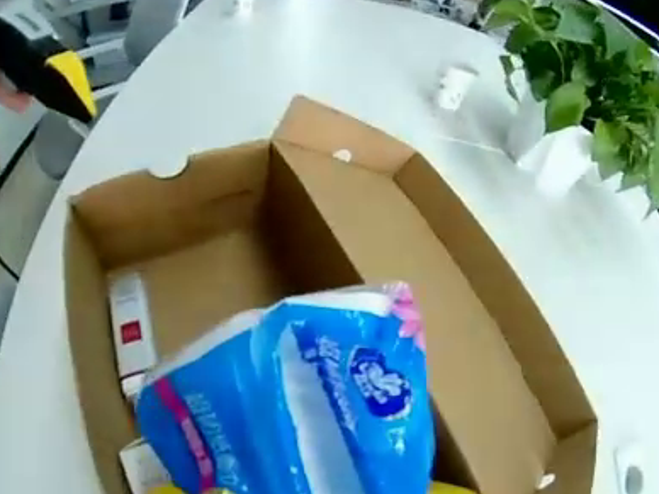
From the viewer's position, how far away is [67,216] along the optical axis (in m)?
0.185

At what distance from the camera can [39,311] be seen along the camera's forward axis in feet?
0.736

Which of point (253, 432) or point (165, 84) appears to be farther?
point (165, 84)

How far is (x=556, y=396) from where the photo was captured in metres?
0.226

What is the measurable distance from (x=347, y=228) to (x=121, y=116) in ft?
1.286

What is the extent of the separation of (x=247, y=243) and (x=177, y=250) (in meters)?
0.059

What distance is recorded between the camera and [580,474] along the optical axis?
0.469 ft

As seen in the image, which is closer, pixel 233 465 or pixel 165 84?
pixel 233 465

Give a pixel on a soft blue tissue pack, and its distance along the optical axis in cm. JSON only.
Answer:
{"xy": [308, 445], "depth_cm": 7.0}

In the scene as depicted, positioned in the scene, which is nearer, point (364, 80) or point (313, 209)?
point (313, 209)

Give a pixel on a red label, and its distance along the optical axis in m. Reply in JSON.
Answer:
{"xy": [128, 325], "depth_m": 0.204}

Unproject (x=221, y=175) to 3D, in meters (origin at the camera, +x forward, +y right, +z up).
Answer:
(0.250, -0.077, 0.054)

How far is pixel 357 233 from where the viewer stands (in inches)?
8.81

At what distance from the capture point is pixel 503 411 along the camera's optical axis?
0.611 ft

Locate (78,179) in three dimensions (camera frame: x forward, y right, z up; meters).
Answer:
(0.325, -0.275, 0.089)

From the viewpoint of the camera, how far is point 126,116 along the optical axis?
0.411 metres

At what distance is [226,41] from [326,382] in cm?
74.9

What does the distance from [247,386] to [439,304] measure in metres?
0.175

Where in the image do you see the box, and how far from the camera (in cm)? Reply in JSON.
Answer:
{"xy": [501, 331], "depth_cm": 26.8}

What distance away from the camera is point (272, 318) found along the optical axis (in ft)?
0.289
